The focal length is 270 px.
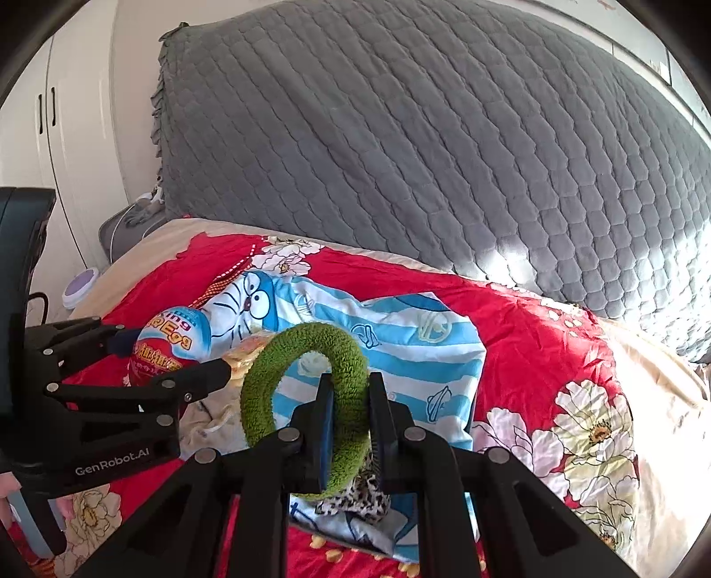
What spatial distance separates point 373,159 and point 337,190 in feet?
0.298

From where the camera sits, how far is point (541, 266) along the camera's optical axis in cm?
41.8

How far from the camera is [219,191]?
534 millimetres

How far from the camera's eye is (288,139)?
0.435 meters

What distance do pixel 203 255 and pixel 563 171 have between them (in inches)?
25.51

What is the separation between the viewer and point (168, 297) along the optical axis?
35.1 centimetres

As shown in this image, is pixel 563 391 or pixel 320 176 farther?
pixel 320 176

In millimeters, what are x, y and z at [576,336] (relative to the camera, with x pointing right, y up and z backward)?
(324, -38, -300)

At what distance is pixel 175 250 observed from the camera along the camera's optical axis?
0.461m

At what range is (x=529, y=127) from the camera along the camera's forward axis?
0.980 feet

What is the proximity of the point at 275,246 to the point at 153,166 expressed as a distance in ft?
3.479

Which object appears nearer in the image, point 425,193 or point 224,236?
point 425,193

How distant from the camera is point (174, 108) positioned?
0.426m

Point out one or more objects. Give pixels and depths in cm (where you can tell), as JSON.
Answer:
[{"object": "striped blue cloth", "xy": [413, 355], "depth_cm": 27.8}, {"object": "green ring", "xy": [267, 399]}]

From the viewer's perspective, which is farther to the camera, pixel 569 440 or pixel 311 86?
pixel 311 86

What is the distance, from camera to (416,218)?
453mm

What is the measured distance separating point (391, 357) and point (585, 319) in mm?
337

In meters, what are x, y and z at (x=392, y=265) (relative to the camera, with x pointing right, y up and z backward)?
(0.061, 0.071, -0.429)
